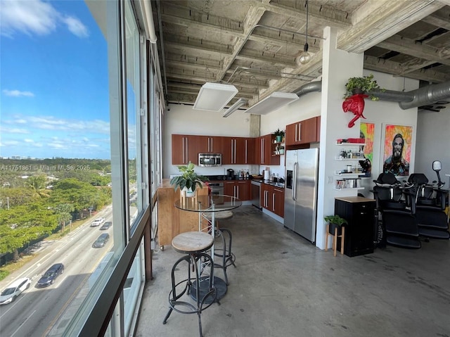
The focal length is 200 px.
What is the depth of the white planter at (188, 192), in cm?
270.4
